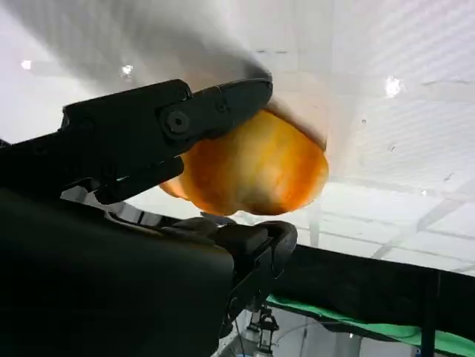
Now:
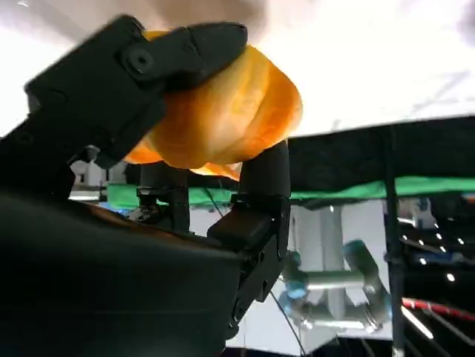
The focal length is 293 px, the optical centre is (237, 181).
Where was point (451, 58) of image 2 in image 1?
out of view
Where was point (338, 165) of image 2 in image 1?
[371, 292]
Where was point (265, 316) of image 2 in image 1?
out of view
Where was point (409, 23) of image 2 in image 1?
out of view
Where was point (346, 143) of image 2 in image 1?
[383, 272]
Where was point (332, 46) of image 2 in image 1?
[399, 187]
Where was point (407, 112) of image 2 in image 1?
[463, 266]
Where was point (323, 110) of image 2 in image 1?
[370, 237]
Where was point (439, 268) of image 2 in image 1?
out of view
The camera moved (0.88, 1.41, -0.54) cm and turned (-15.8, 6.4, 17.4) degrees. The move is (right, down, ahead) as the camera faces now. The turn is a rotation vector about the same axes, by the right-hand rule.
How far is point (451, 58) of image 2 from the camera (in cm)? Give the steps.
In image 1: out of view, so can't triangulate
Estimated depth ~ 21.8 cm
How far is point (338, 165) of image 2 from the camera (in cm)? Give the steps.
In image 1: (371, 292)
Lens distortion: small
With the camera's turn undone = (371, 292) rotated by (15.8, -6.4, -17.4) degrees = (341, 169)
Parallax in y = 169 - 165 = 4 px, too small to triangulate
Estimated depth ~ 74.4 cm
